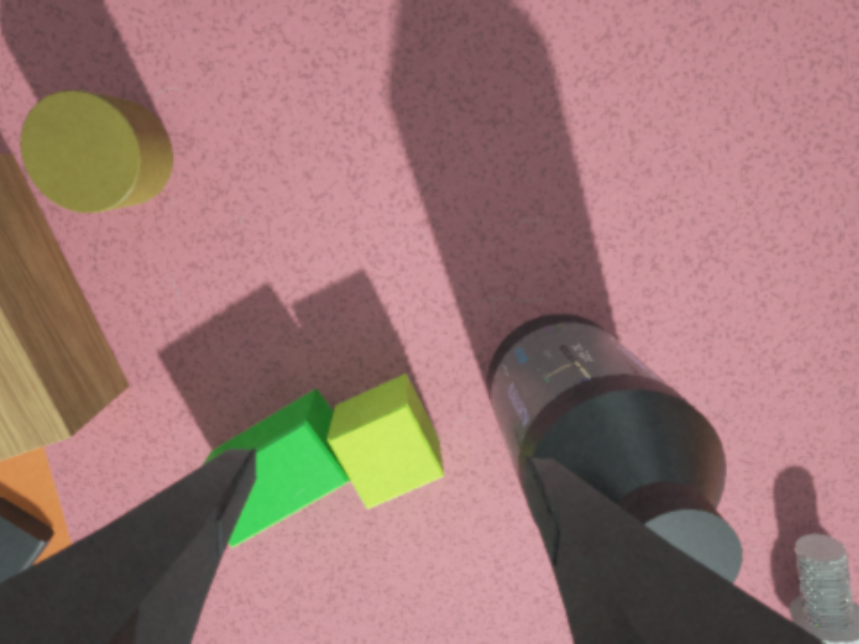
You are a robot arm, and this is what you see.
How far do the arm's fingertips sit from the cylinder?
5.8 in

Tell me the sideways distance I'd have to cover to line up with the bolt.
7.6 in right

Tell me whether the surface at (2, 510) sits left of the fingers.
yes

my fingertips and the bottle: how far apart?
2.5 in

